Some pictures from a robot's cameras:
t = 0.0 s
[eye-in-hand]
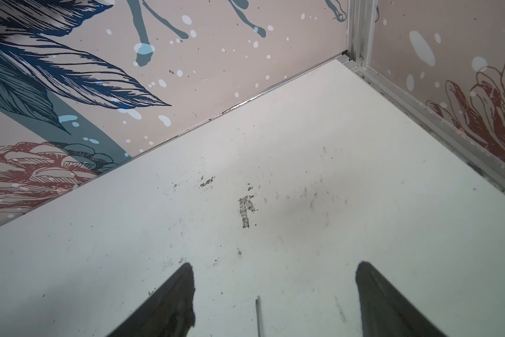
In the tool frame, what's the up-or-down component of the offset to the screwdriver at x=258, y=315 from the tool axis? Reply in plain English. Moving 15.2 centimeters down aligns it.
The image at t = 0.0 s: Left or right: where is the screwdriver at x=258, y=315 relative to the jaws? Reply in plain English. Left!
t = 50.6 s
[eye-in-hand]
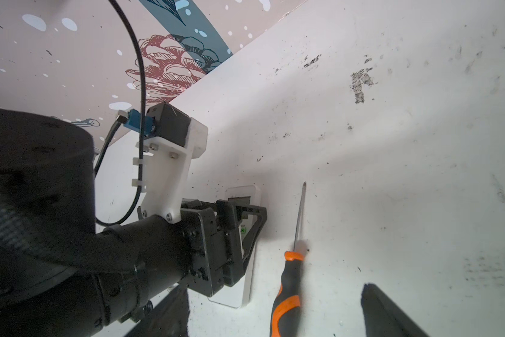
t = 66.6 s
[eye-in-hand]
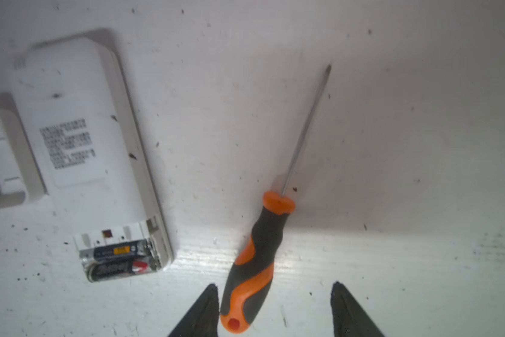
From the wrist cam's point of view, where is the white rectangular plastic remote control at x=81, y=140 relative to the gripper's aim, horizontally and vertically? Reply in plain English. Needs 10.0 centimeters to the left and 5.6 centimeters up to point at the white rectangular plastic remote control at x=81, y=140.
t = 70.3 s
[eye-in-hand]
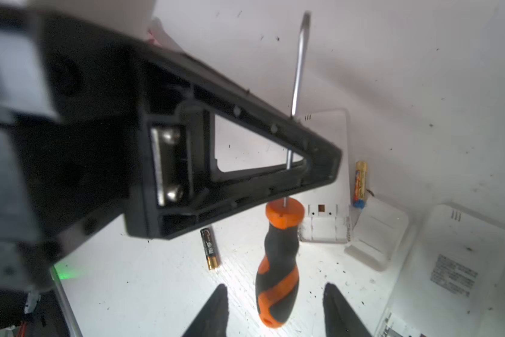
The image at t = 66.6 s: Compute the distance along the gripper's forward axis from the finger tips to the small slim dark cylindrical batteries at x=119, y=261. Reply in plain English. Roughly 2.8 centimeters.
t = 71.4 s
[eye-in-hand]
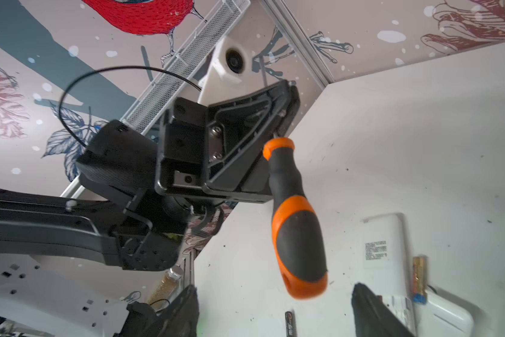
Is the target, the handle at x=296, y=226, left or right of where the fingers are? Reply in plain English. right
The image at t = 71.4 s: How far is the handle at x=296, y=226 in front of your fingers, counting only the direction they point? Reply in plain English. 1.6 centimeters more.
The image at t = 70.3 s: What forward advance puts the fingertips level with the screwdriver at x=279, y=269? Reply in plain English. Around 1.4 centimeters to go.
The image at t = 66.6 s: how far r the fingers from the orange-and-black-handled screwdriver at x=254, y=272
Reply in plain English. I estimate 1.9 centimeters.
